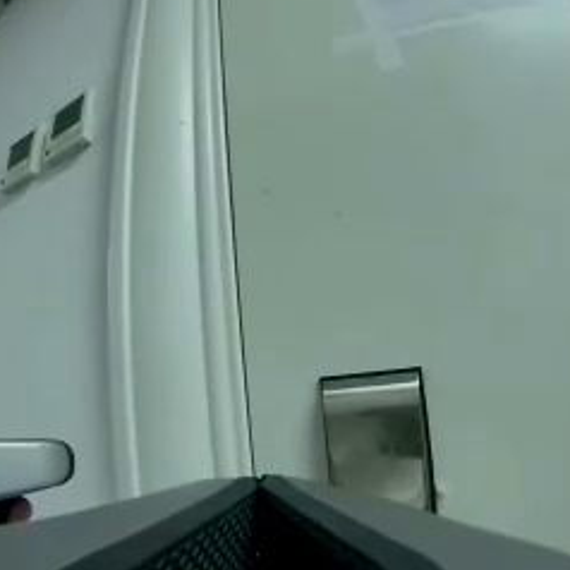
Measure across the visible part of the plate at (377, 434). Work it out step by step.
Actual size ≈ 6.8 cm
Edges: (323, 449), (431, 438)
Size in pixels = √((431 - 323)² + (449 - 438)²) = 109 px
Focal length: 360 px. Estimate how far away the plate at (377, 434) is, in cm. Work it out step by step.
Depth = focal length × actual size / size in pixels = 360 × 6.8 / 109 = 22.5 cm
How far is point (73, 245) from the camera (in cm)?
36.9
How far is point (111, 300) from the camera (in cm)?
29.6
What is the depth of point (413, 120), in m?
0.241
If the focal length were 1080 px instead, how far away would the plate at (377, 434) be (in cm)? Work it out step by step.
Depth = focal length × actual size / size in pixels = 1080 × 6.8 / 109 = 67.4 cm
